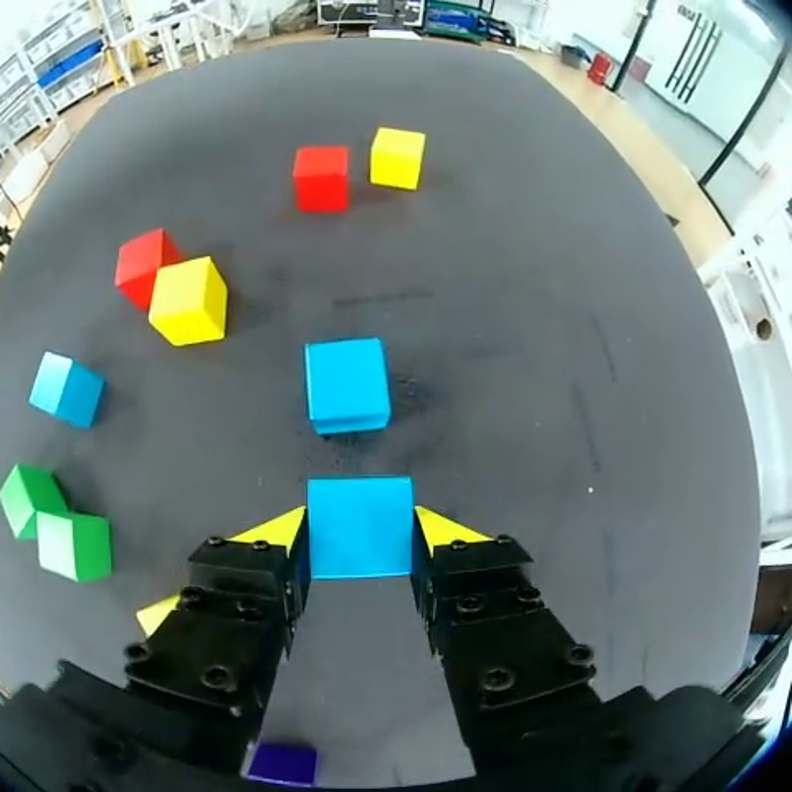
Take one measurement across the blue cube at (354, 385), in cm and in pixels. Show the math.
Physical span: about 2.9 cm
Edge pixels: (307, 390), (386, 382)
Span in the image = sqrt((386 - 307)^2 + (390 - 382)^2) = 79 px
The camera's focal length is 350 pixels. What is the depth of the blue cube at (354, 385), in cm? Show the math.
Distance = focal length * physical span / span in the image = 350 * 2.9 / 79 = 12.8 cm
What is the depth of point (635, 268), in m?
0.197
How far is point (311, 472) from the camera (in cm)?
14.7
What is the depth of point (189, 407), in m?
0.153
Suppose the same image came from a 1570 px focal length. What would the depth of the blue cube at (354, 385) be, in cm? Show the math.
Distance = focal length * physical span / span in the image = 1570 * 2.9 / 79 = 57.6 cm
